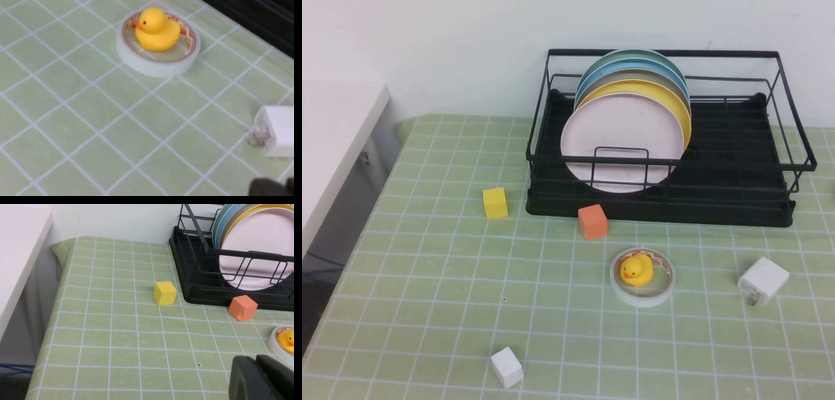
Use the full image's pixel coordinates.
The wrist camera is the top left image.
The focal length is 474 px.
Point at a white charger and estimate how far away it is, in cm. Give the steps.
Position in the image: (291, 131)
Opposite edges: (289, 106), (289, 157)
Span in the image = 157 - 106 = 51 px
Real span ~ 4.8 cm
Depth = focal length * real span / span in the image = 474 * 4.8 / 51 = 44.6 cm
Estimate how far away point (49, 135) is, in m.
0.44
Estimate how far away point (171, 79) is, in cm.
49.7
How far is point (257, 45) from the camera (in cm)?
54.6
